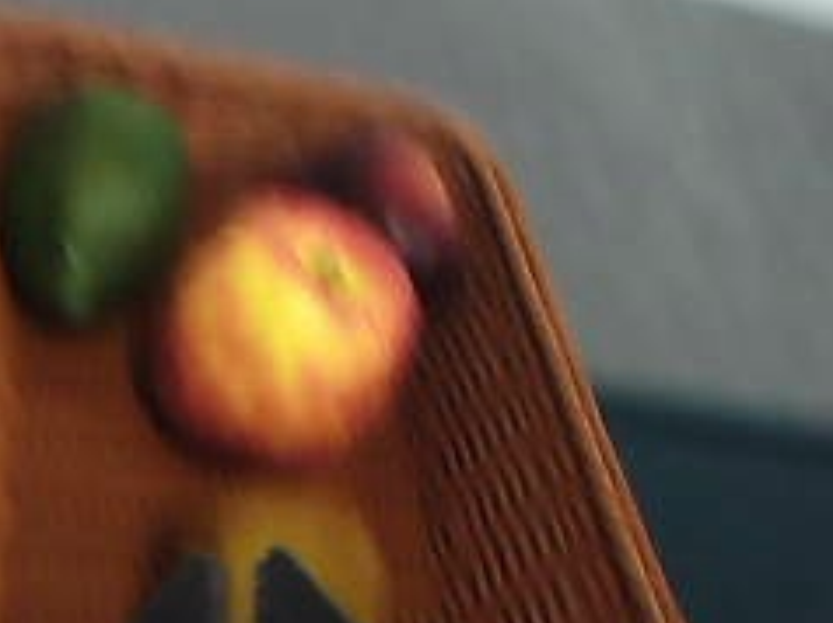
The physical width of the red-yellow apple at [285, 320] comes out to 7.0 cm.
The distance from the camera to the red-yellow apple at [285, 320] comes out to 41.5 cm.
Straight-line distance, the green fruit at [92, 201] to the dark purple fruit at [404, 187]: 9.6 cm.
